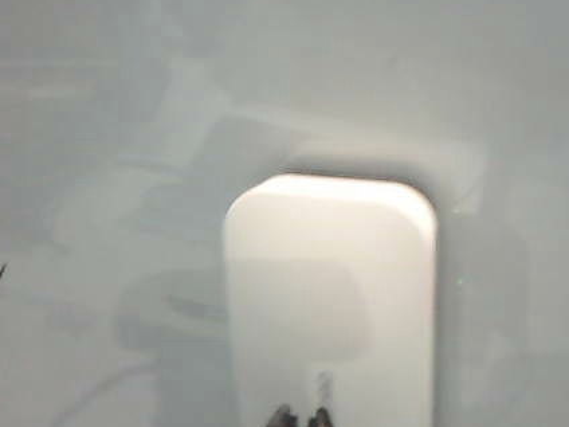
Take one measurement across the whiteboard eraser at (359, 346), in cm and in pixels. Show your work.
Actual span ≈ 6.3 cm
Edges: (231, 345), (433, 348)
Span in the image = √((433 − 231)² + (348 − 345)²) = 202 px
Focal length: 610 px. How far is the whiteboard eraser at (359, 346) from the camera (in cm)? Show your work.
Depth = focal length × actual span ÷ span in the image = 610 × 6.3 ÷ 202 = 19.0 cm
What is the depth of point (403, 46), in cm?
16.9
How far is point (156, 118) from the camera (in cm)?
19.2
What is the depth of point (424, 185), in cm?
18.2
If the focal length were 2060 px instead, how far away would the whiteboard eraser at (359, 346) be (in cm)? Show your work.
Depth = focal length × actual span ÷ span in the image = 2060 × 6.3 ÷ 202 = 64.2 cm
